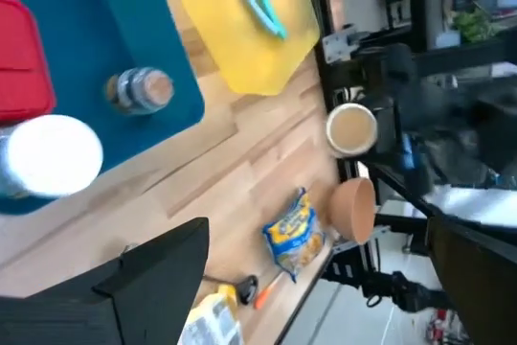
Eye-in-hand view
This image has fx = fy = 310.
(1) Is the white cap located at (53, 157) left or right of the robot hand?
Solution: left
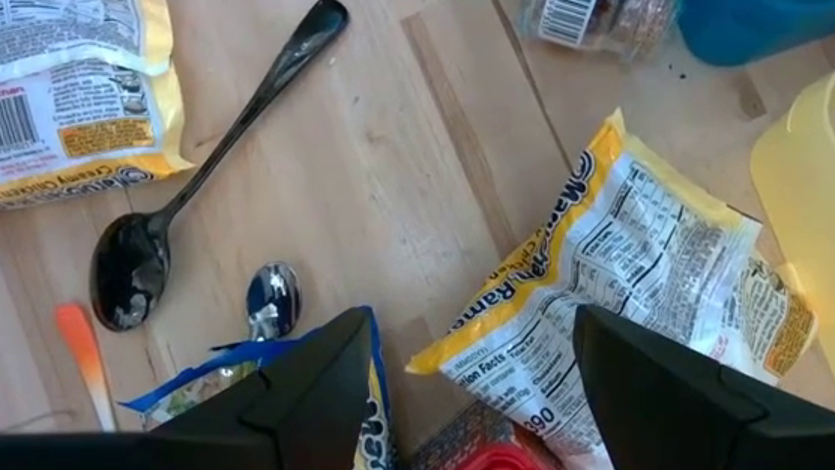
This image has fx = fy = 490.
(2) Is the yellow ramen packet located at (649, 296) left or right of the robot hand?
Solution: right
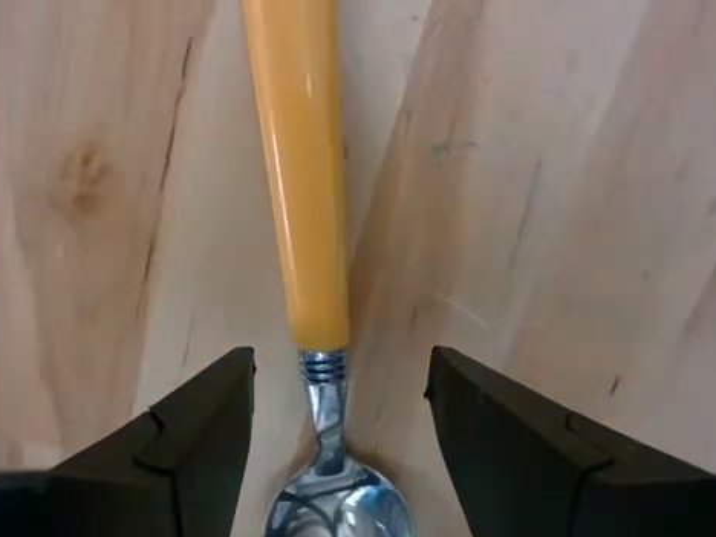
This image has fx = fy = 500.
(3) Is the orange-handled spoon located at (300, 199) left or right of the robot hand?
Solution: left
